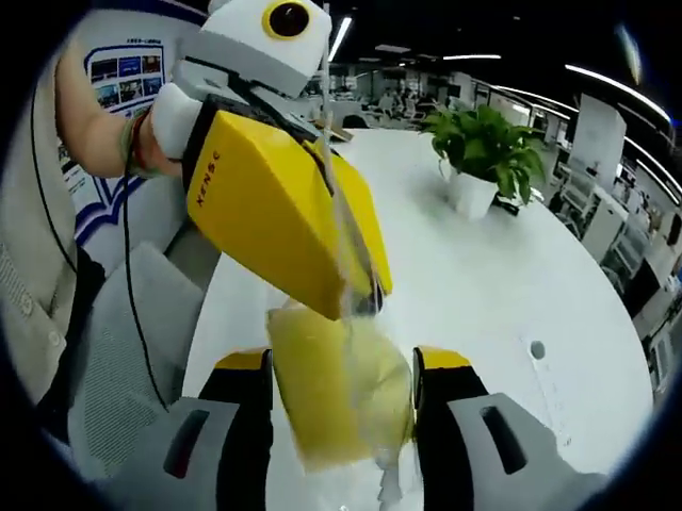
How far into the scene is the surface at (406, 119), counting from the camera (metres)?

About 4.628 m

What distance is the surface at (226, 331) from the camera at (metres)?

About 0.323 m

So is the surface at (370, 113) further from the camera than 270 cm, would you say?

Yes

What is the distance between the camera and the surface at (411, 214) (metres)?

About 0.579 m

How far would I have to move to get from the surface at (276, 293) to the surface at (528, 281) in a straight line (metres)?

About 0.545 m

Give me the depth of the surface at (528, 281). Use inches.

About 15.2 in

